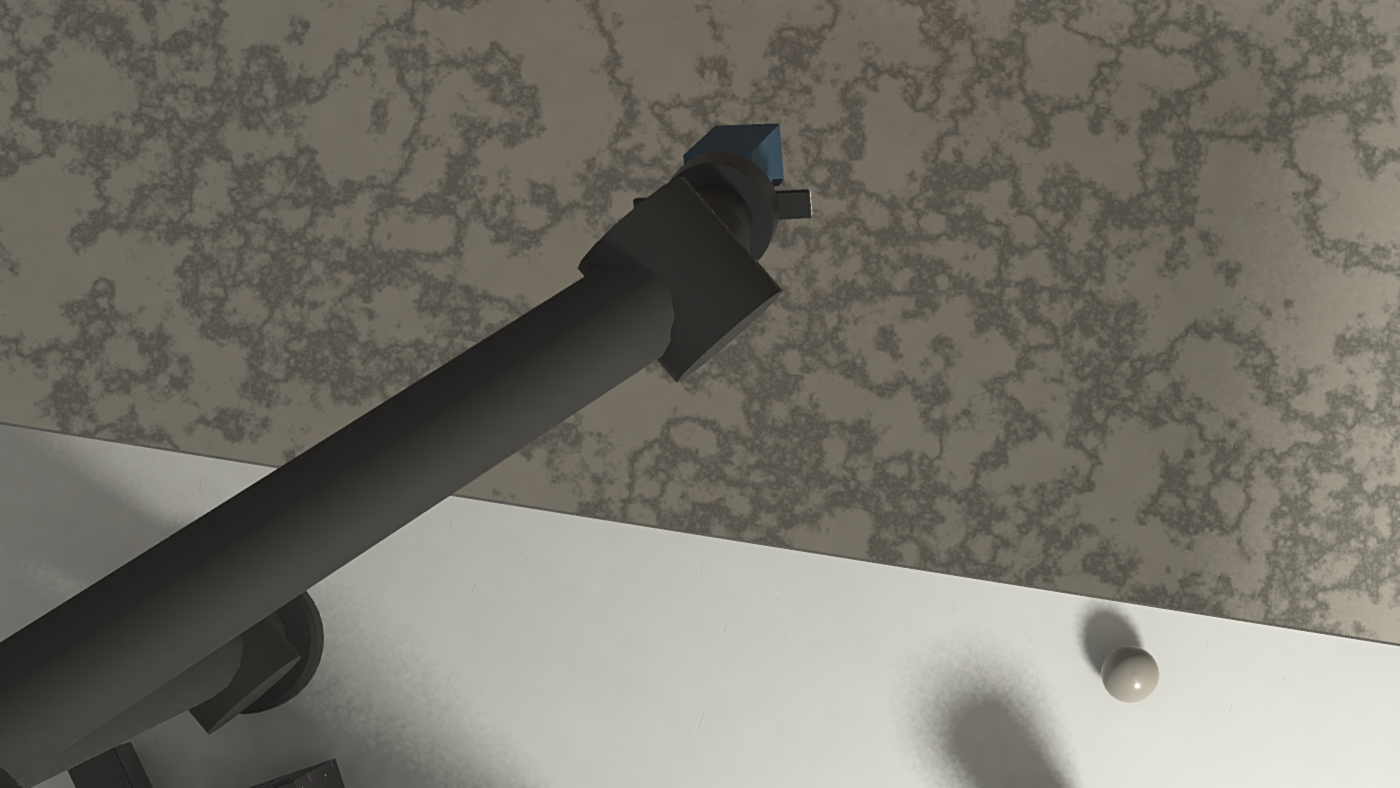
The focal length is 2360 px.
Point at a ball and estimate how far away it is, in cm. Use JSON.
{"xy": [1130, 674], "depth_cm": 162.4}
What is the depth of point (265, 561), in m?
1.150
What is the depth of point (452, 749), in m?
1.660
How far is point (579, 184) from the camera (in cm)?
244.6
